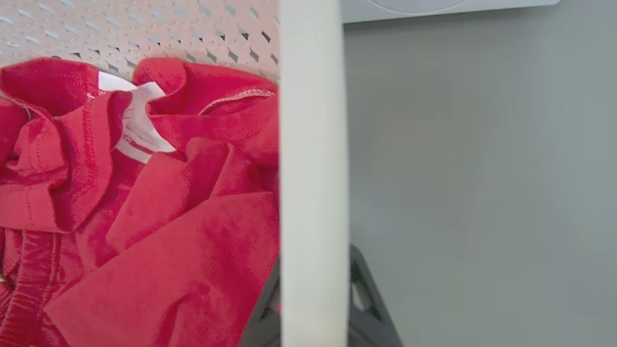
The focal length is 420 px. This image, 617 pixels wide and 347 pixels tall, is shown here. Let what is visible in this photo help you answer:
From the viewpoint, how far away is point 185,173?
6.51 inches

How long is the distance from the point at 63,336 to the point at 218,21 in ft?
0.521

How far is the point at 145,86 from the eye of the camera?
19.5 cm

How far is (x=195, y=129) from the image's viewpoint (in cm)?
18.5

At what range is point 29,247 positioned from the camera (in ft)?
0.633

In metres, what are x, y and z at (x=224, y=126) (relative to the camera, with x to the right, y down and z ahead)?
(-0.037, -0.020, 0.186)

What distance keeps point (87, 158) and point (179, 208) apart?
67 mm

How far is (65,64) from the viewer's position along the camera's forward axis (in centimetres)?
20.7

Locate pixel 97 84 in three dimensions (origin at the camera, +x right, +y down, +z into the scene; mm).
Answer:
(-102, -42, 208)

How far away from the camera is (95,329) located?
0.527 feet

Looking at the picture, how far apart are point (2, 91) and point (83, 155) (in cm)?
5.2

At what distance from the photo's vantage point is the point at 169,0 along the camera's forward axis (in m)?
0.177

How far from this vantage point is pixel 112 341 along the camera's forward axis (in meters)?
0.160

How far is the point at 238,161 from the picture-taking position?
0.554 feet

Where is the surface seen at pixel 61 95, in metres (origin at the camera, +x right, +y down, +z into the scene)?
(-0.121, -0.038, 0.210)
